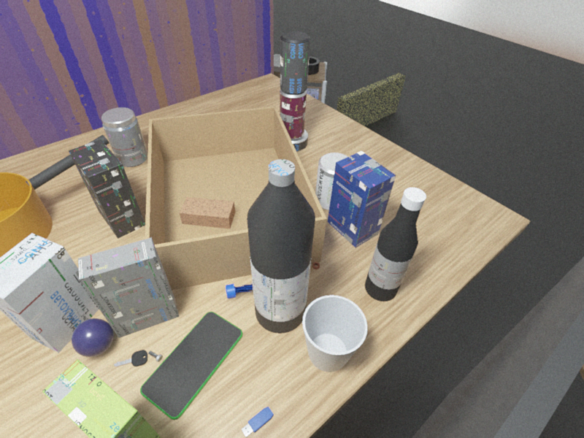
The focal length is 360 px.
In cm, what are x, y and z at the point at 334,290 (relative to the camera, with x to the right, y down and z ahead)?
(7.8, 13.2, 65.5)

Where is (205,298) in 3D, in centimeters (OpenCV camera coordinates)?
(-15.4, 14.2, 63.6)

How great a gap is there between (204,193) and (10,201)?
1.327 feet

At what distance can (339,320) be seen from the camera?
565 mm

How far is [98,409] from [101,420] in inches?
0.41

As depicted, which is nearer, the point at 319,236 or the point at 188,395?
the point at 188,395

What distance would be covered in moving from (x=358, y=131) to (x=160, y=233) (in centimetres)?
63.7

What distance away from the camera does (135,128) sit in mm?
837

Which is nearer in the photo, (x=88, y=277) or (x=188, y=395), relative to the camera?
(x=88, y=277)

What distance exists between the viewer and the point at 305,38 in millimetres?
776

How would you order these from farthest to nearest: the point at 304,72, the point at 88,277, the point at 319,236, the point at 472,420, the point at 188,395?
1. the point at 304,72
2. the point at 319,236
3. the point at 188,395
4. the point at 88,277
5. the point at 472,420

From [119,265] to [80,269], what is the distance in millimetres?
49

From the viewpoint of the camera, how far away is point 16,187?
29.11 inches

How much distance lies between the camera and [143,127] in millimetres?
1020

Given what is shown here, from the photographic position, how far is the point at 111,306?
1.710 feet

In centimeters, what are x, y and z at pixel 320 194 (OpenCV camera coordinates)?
(6.3, -5.3, 78.1)

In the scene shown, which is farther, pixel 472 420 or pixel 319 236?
pixel 319 236

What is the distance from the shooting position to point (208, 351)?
0.561 meters

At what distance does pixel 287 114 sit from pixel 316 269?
41.0cm

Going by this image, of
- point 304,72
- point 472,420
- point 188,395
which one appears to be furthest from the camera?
point 304,72

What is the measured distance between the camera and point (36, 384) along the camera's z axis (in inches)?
20.76

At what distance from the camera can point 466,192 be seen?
861mm

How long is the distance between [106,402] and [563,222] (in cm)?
240.3
